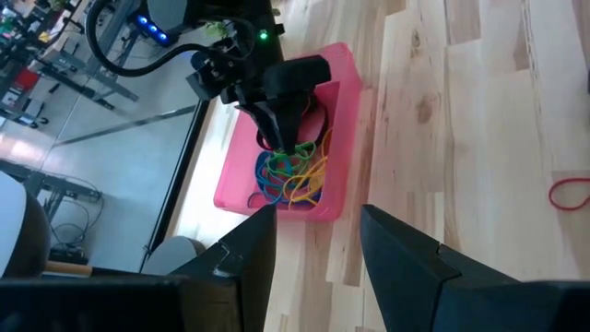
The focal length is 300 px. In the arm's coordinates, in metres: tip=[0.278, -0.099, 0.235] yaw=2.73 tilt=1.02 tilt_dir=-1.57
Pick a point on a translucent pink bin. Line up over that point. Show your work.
Translucent pink bin: at (242, 161)
Where the gripper would land: (448, 300)
Offset right in the image: about -0.259 m
Offset up in the image: about 0.230 m
Image right, in the arm's axes = (cos(yaw), sin(yaw)) = (cos(2.73), sin(2.73)) = (-0.916, 0.400)
Image up, in the arm's axes = (-sin(yaw), cos(yaw)) = (-0.400, -0.916)
Move = offset right * image right + offset up * image up = -0.259 * (-0.916, 0.400) + 0.230 * (-0.400, -0.916) = (0.145, -0.314) m
New position = tip + move = (0.278, -0.099) + (0.145, -0.314) = (0.423, -0.413) m
Length of the move = sqrt(0.145^2 + (-0.314)^2) = 0.346 m
Lined up before the move (within 0.02 m)? 0.346 >= 0.02, so no
